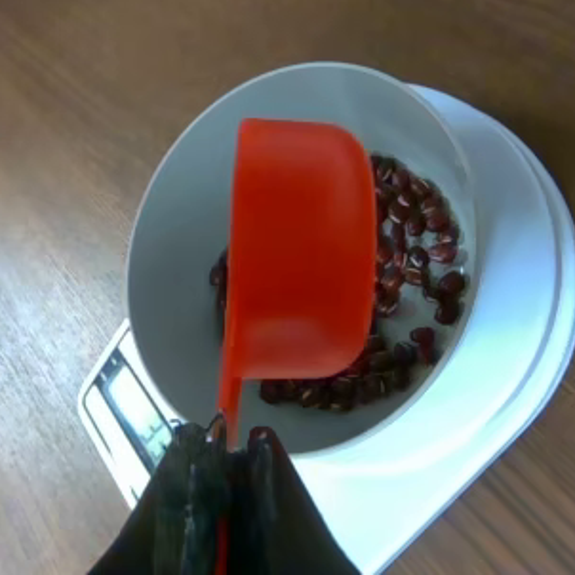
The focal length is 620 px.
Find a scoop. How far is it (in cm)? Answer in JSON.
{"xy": [303, 219], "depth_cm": 11.6}
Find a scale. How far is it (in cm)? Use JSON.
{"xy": [532, 277], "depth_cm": 18.8}
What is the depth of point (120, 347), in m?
0.299
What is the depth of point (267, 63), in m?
0.322
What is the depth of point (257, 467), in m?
0.077
